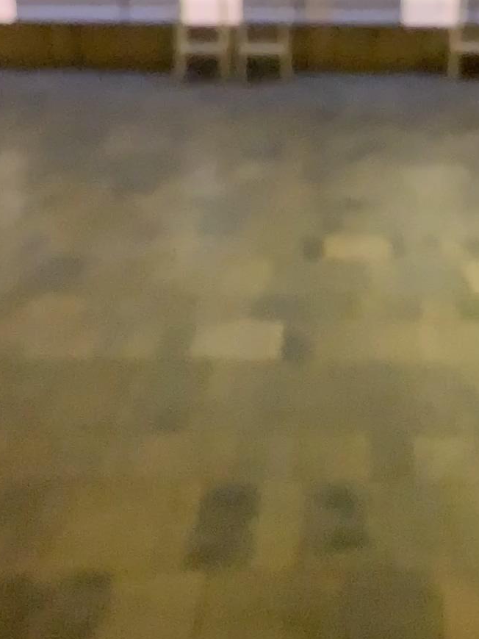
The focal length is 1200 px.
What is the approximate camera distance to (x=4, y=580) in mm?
2686

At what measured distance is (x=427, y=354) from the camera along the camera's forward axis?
4.00m

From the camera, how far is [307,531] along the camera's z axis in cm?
286

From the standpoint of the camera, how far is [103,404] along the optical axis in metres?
3.64

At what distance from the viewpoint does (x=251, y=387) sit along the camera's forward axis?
3.76 metres

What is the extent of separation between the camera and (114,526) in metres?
2.92

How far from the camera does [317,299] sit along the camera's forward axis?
15.1ft

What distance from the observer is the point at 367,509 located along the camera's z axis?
2.96 metres
